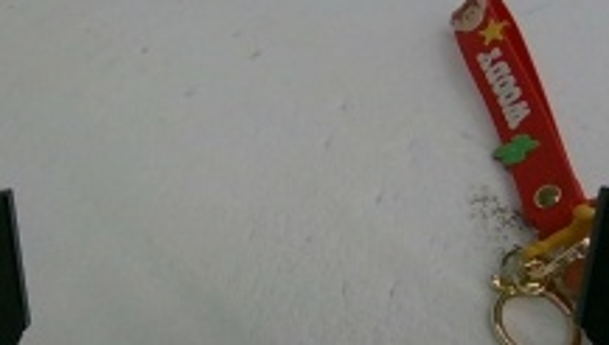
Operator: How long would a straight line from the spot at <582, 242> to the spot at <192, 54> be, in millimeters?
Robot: 150 millimetres
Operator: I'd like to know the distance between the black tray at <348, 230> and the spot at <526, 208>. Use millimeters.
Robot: can't see any black tray
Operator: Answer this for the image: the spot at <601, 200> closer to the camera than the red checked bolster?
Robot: red checked bolster not visible
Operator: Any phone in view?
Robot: no
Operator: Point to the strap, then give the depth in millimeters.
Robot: <512, 113>, 211 millimetres
